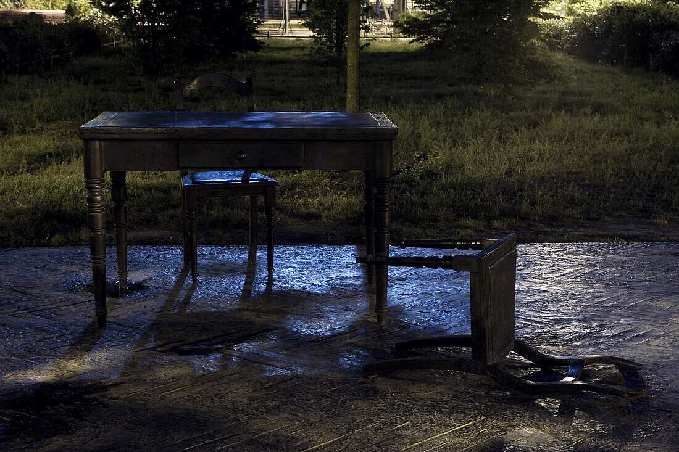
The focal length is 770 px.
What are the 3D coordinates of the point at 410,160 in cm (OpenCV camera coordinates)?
(90, -83, 977)

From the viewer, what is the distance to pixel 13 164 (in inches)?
374

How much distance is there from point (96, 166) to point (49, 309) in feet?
3.18

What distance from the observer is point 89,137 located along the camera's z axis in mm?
3857

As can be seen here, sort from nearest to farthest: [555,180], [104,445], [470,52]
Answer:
1. [104,445]
2. [555,180]
3. [470,52]

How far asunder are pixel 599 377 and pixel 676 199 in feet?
16.3

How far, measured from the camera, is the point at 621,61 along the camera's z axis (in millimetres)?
20906

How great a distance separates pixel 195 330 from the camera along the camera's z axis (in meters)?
4.04

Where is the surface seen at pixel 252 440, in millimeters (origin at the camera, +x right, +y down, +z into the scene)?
(-311, 769, 2771)

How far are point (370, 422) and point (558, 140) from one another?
851 centimetres

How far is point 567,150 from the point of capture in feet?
33.1

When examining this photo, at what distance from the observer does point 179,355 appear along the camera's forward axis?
3.67 meters

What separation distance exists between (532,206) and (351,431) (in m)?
5.32

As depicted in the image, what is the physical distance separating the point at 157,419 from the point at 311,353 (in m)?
0.94

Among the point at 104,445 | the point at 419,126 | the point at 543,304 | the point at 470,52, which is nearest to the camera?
the point at 104,445

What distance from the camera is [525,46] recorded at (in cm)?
1387

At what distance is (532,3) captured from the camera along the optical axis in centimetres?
1377

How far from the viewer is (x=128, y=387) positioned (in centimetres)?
327

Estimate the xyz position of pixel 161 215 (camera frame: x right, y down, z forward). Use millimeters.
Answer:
(-1648, -97, 7160)

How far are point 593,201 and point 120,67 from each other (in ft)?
43.8

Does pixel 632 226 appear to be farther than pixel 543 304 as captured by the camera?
Yes

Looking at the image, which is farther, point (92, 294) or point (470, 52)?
point (470, 52)
